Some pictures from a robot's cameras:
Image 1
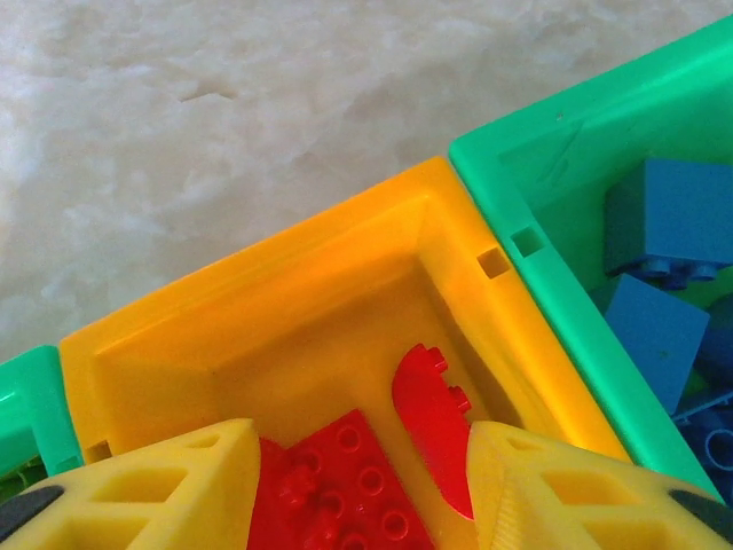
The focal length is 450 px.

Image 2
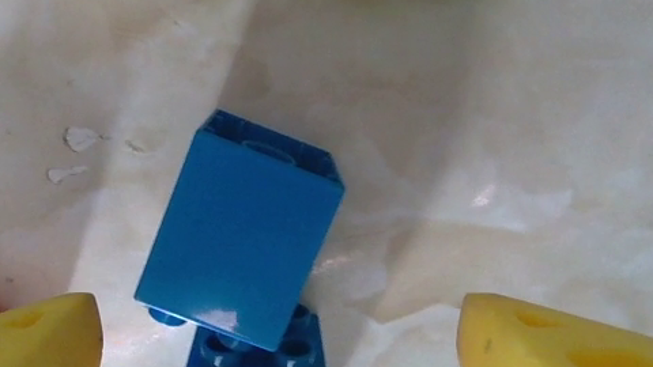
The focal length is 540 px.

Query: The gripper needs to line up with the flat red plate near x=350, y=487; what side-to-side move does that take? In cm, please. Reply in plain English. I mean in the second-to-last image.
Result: The TCP must translate sideways to align with the flat red plate near x=350, y=487, by 0.4 centimetres left.
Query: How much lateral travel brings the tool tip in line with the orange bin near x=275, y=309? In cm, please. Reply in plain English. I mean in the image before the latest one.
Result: Measured left/right from the fingertips, the orange bin near x=275, y=309 sits 3.0 centimetres left.
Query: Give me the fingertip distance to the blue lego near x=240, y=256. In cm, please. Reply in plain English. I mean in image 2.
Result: Measured at the fingertips, my distance to the blue lego near x=240, y=256 is 2.1 centimetres.
